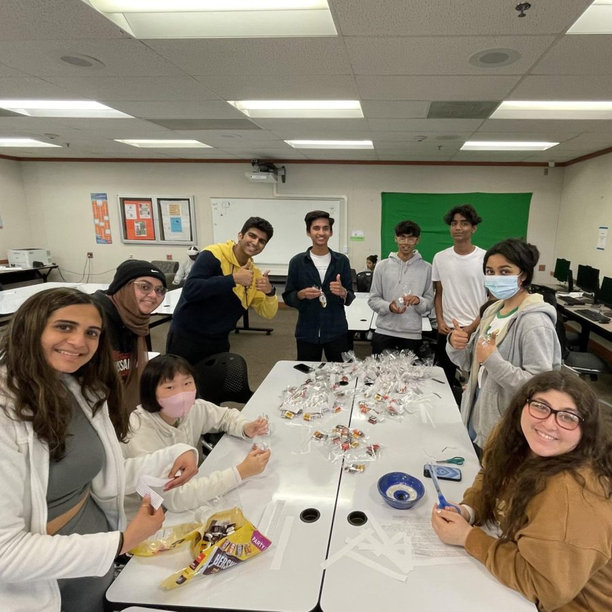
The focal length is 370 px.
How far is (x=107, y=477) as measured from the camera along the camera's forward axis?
117 centimetres

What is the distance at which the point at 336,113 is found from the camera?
3355 mm

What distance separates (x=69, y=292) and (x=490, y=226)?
251 inches

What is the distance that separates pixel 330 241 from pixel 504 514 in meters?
5.65

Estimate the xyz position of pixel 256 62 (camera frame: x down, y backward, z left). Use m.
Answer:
(-1.47, -2.21, 0.30)

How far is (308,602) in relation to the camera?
3.10 feet

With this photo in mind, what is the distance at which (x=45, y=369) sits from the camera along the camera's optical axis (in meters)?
0.95

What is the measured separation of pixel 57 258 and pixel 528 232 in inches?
338

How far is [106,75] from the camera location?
97.1 inches

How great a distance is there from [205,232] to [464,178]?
14.9 feet

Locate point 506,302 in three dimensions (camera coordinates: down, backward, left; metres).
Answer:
(-0.02, -1.79, -0.98)

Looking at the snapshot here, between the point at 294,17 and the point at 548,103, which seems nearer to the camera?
the point at 294,17

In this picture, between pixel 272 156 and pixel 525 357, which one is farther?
pixel 272 156

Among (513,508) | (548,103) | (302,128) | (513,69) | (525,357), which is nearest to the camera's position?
(513,508)

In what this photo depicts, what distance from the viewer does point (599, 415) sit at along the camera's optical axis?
100 cm

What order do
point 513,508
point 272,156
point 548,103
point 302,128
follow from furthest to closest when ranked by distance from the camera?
point 272,156 > point 302,128 > point 548,103 > point 513,508

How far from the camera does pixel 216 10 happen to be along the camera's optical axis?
1777 millimetres

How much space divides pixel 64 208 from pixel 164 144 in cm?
304

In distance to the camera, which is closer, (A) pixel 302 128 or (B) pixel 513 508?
(B) pixel 513 508

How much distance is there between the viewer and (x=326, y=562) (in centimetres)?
106

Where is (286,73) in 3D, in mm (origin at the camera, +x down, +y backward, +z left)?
(-1502, -2365, 125)

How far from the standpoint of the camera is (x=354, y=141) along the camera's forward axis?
4.57m

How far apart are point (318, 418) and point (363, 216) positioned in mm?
5030
